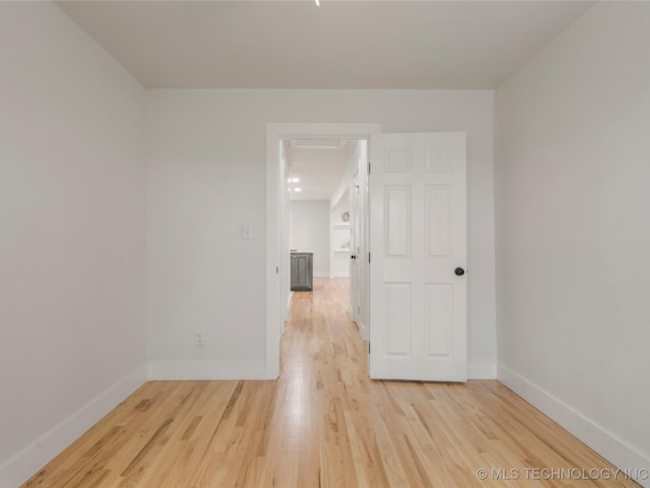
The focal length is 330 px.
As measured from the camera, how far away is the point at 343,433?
2.05 meters

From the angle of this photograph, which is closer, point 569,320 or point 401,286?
point 569,320

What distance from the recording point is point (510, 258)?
2.76 metres

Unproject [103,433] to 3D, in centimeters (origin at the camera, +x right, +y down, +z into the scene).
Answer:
(-138, 118, 205)

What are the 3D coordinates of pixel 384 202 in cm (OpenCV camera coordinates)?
(52, -36, 290)

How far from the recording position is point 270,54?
2.38 m

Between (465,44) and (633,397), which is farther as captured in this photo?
(465,44)

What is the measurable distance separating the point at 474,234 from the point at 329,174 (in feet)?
13.6

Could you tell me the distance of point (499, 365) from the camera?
2.92m

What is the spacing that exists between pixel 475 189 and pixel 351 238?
279 cm

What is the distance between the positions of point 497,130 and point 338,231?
846 centimetres

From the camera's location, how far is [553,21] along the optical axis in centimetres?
206

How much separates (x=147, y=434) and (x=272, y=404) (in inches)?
32.1

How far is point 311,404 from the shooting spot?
2437mm

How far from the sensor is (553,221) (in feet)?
7.47

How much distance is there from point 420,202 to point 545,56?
4.27 feet

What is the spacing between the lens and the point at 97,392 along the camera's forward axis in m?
2.21

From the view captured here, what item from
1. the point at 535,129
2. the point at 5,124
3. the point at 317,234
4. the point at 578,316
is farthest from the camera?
the point at 317,234

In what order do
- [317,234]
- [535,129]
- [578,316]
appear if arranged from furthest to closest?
[317,234] → [535,129] → [578,316]

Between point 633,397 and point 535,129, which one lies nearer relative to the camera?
point 633,397

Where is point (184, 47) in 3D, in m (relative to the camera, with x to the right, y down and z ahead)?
(-0.97, -1.36, 2.29)

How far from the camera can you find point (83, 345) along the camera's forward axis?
2088 millimetres

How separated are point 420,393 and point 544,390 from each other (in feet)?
2.78
